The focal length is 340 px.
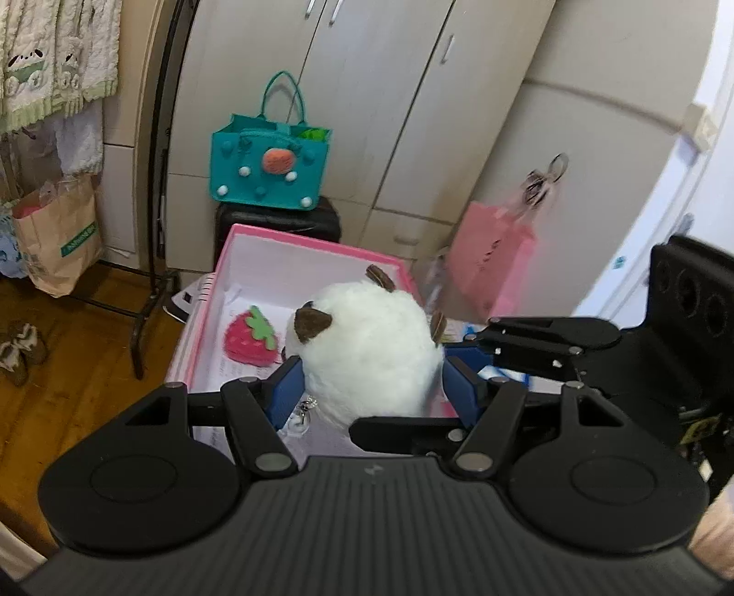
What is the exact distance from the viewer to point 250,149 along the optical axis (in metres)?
0.753

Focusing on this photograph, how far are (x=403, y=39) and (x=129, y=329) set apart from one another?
51.27 inches

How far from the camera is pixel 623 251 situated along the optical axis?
61.3 cm

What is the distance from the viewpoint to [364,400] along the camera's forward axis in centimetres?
13.5

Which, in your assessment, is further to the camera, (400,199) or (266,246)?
(400,199)

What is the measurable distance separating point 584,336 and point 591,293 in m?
0.643

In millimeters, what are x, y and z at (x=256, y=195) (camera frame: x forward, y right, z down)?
(844, -300, -232)

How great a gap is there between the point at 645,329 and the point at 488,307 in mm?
765

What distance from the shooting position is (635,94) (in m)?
0.546

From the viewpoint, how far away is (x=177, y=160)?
885 mm

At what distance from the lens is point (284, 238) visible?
14.55 inches

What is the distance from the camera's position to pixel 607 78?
63.4 cm

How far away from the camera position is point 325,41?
0.774m

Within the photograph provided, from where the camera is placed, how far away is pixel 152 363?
3.063ft

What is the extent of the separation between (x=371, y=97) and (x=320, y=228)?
0.425 metres

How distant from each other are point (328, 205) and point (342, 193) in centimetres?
11.1

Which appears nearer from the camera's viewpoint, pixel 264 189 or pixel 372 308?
pixel 372 308

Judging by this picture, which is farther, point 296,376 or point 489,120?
point 489,120

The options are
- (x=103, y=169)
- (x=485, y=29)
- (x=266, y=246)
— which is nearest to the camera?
(x=266, y=246)

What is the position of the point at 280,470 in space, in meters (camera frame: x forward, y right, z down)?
(0.056, -0.017, 0.035)

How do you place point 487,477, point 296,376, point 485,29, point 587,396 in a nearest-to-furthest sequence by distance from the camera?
point 487,477 → point 587,396 → point 296,376 → point 485,29

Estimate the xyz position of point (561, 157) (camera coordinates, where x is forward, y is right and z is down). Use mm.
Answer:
(816, 541, -356)

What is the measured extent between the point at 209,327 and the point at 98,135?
1.078 metres
